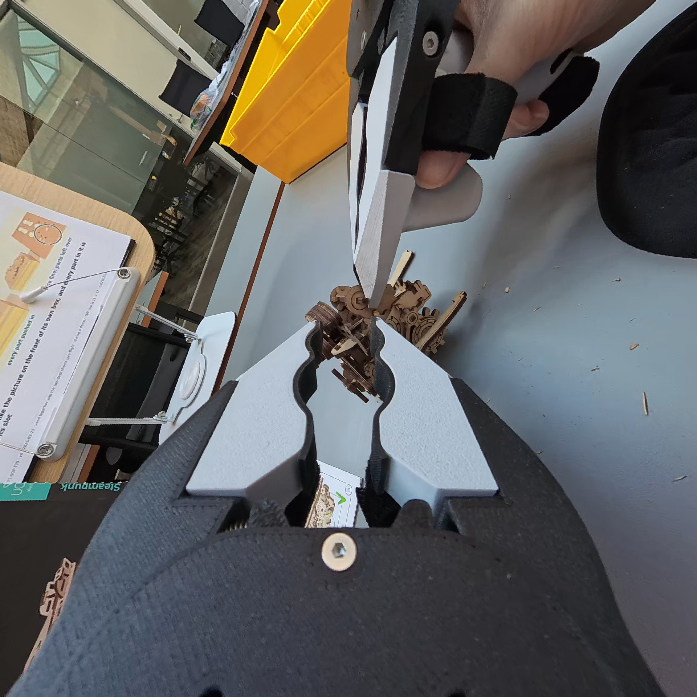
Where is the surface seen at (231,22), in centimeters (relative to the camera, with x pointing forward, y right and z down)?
(276.7, -111.1, -308.6)

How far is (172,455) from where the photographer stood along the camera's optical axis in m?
0.07

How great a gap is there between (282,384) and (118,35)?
558.0 cm

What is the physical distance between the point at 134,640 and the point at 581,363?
16.3 centimetres

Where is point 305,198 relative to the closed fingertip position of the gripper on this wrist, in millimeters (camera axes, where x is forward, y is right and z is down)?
(242, -58, -188)

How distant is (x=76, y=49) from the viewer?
10.164ft

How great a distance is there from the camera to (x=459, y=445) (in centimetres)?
7.3

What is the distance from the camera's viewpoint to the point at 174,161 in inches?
153.14

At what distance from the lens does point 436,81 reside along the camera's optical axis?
10.9 cm

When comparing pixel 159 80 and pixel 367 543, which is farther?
pixel 159 80

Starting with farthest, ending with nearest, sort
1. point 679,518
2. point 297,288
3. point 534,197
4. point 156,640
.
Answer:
point 297,288 → point 534,197 → point 679,518 → point 156,640

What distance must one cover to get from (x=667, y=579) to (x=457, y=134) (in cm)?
17.0

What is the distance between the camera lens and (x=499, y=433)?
76 mm

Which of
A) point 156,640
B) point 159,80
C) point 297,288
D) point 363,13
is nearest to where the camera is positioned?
point 156,640

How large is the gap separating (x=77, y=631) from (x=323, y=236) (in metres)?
0.33

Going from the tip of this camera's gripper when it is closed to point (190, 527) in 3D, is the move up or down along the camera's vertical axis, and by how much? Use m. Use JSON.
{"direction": "down", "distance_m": 0.050}

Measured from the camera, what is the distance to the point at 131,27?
3476mm

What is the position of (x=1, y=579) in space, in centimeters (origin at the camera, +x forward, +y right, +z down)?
(20.8, -24.7, 16.5)

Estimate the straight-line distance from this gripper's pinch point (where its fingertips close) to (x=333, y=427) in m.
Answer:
0.10

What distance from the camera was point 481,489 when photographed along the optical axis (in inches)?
2.49

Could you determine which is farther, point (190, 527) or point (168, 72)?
point (168, 72)

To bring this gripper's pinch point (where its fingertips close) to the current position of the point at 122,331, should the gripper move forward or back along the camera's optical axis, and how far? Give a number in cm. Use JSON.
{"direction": "forward", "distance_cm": 18.0}

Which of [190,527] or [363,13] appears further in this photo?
[363,13]

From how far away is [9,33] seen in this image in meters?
2.81

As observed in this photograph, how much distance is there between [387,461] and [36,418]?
386 mm

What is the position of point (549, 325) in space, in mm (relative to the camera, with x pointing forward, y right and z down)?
(142, 98, -11)

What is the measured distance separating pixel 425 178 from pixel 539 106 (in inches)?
2.64
